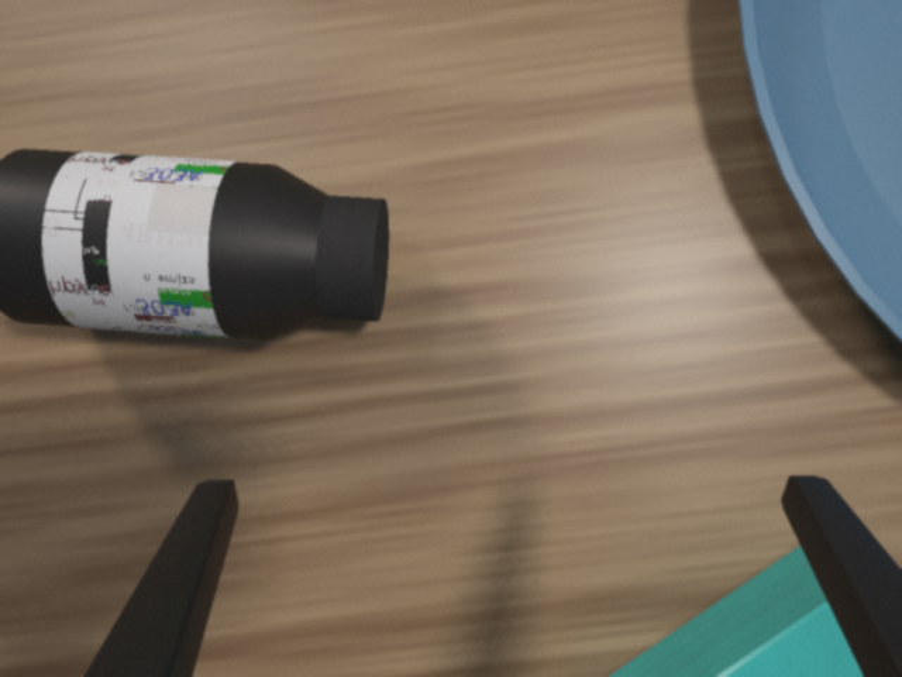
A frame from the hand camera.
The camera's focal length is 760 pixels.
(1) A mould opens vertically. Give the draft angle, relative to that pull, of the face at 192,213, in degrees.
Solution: 76
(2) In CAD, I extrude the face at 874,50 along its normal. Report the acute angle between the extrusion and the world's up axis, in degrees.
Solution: 0
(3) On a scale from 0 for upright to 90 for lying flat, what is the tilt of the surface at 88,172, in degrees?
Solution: 51
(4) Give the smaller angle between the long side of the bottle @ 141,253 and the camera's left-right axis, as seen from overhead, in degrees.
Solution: 4
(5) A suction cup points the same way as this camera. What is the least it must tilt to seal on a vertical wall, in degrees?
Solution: 88
